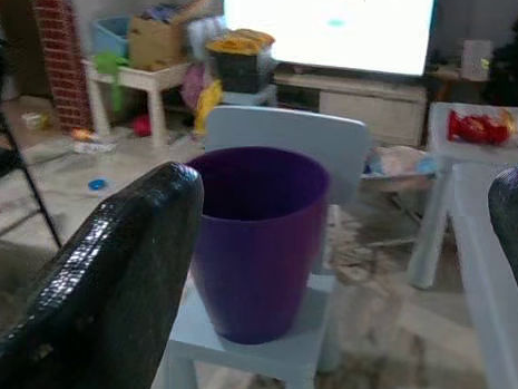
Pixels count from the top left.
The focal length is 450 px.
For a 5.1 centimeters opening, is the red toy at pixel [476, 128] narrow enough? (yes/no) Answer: no
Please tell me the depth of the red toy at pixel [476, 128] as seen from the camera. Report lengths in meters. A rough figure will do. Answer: From where the picture was taken, the red toy at pixel [476, 128] is about 1.28 meters away.
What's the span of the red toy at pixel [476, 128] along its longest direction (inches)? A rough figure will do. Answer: The estimated length of the red toy at pixel [476, 128] is 7 inches.
